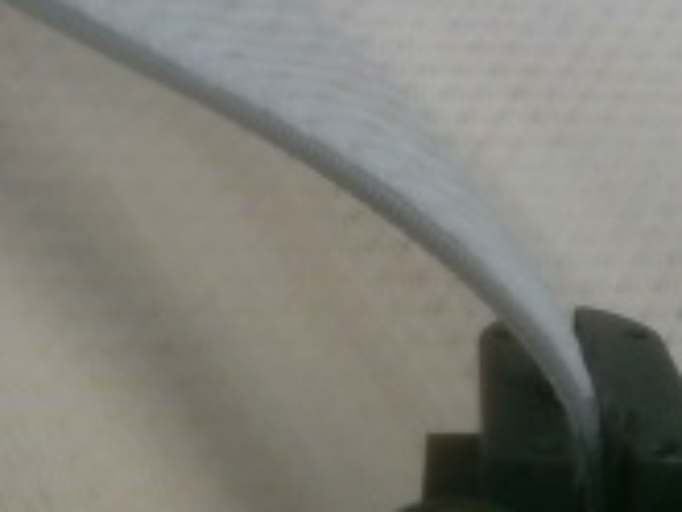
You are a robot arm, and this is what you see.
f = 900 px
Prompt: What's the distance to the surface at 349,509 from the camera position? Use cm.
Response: approximately 13.4cm

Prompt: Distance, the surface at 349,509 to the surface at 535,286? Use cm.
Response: approximately 5.6cm

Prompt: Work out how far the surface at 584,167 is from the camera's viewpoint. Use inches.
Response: approximately 7.0in

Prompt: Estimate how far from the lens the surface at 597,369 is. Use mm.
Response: approximately 87mm

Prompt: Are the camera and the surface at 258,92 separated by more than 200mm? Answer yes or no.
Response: no

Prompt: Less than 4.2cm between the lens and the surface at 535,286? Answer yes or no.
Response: no

